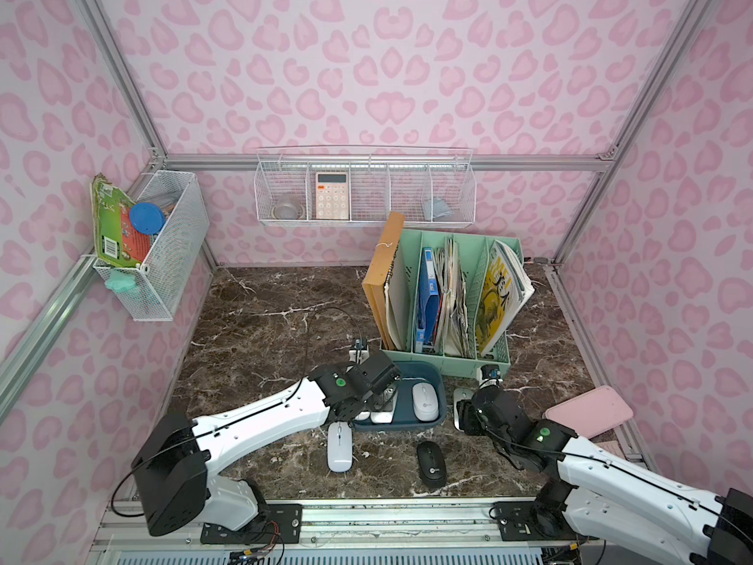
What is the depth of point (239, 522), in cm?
61.2
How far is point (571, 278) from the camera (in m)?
1.21
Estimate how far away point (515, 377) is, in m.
0.96
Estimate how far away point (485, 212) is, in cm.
111.1
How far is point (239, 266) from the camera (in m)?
1.25
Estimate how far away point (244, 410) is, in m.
0.48
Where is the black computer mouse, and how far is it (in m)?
(432, 467), 0.794 m
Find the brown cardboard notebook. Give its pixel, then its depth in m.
(374, 288), 0.743 m
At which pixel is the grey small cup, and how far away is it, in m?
(440, 209), 1.022 m
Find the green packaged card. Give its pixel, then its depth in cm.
(118, 242), 70.5 cm
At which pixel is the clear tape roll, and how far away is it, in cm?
(283, 211), 98.6 cm
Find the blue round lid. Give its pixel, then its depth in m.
(147, 218), 0.761 m
